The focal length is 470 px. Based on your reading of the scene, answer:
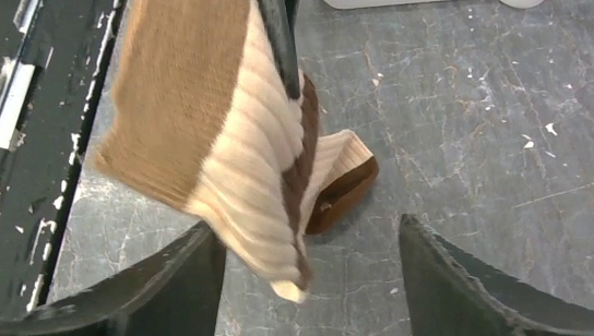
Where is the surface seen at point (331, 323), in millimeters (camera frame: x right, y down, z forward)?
(23, 101, 306)

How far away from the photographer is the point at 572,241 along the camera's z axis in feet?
1.083

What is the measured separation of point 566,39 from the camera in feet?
1.299

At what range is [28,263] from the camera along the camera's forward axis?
12.39 inches

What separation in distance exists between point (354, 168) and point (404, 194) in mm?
46

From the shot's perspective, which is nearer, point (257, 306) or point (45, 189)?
point (257, 306)

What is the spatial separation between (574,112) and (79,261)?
38.6cm

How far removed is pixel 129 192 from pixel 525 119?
305 millimetres

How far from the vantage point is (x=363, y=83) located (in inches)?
14.70

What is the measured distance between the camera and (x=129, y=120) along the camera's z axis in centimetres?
11.6

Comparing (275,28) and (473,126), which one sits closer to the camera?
(275,28)

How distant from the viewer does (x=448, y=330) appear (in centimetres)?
9.2

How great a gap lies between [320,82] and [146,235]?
6.76 inches

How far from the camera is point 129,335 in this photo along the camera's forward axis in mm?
72

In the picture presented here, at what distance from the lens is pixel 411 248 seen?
0.130 m

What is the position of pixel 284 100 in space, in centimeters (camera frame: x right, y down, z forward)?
(-0.3, -1.9, 13.6)

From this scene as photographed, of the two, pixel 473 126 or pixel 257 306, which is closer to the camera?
pixel 257 306

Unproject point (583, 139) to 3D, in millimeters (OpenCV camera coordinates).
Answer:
(227, -23, 361)

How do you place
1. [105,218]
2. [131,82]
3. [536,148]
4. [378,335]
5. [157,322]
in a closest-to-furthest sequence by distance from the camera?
[157,322] → [131,82] → [378,335] → [105,218] → [536,148]

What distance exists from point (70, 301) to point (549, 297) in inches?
3.33

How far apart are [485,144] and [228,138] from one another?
0.286m

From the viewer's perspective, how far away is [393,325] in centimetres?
30.6

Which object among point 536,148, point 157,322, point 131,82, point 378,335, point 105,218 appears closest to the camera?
point 157,322
